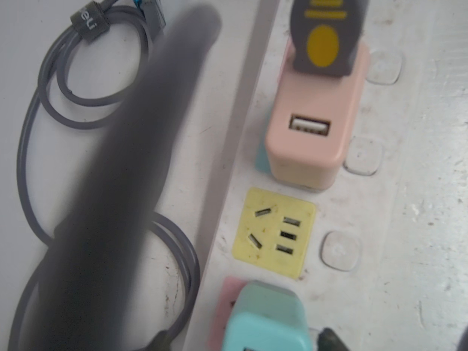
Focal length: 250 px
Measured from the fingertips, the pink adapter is 0.08 m away.
